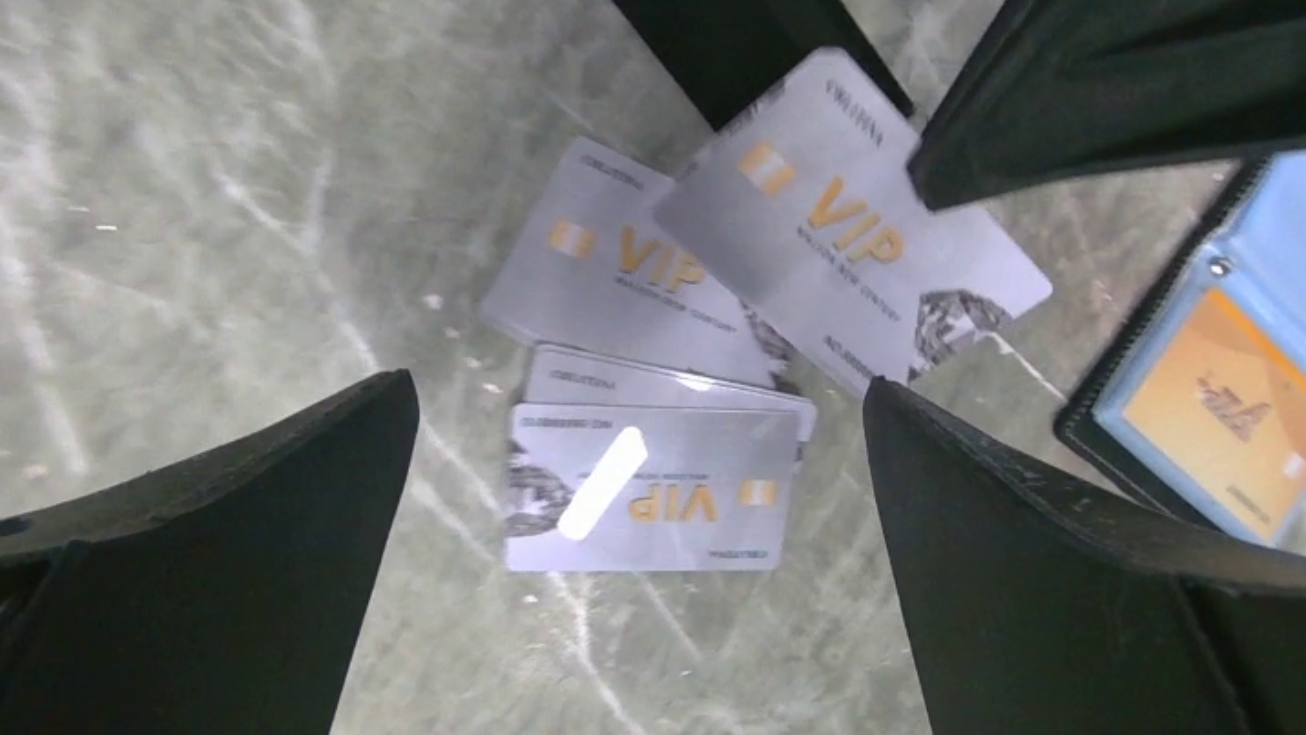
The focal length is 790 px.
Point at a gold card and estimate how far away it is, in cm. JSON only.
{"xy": [1232, 411], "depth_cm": 26.9}
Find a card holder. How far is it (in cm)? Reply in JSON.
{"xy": [1275, 329], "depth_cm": 26.9}
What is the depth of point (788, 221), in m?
0.175
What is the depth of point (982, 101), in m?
0.151
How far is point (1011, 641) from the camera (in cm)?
8.6
